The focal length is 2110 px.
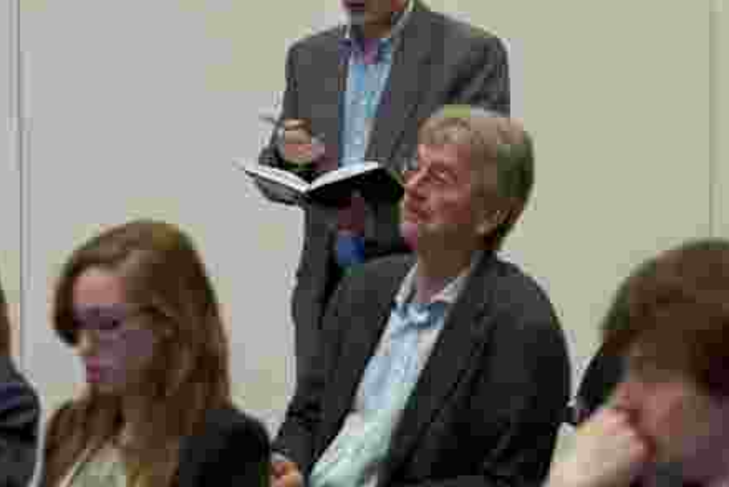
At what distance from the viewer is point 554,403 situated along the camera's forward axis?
151 inches

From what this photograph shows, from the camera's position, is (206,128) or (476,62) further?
(206,128)

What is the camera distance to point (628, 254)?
6.34 meters

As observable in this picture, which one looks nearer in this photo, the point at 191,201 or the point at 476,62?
the point at 476,62

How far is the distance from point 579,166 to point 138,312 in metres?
3.42

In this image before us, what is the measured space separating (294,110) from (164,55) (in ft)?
4.98

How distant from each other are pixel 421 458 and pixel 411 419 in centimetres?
7

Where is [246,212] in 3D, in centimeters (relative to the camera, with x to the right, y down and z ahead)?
(-37, -10, 666)

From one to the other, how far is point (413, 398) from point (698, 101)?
104 inches

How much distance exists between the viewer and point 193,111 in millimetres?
6691

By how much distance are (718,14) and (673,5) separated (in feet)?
0.44

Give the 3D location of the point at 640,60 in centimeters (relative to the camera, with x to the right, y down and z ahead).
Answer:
(82, -54, 630)

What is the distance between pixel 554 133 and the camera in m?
6.40

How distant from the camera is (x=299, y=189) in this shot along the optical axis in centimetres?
460

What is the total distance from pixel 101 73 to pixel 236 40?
0.46 metres

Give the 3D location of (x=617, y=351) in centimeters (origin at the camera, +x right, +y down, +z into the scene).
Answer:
(28, 12, 232)

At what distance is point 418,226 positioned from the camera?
400 centimetres

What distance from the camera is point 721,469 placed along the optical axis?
223 cm

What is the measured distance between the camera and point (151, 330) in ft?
10.3

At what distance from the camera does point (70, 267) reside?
321 cm

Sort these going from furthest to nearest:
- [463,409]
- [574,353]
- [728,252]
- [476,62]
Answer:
[574,353] → [476,62] → [463,409] → [728,252]

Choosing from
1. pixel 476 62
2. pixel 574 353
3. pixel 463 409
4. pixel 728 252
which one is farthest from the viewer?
pixel 574 353

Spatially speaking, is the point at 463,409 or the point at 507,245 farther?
the point at 507,245
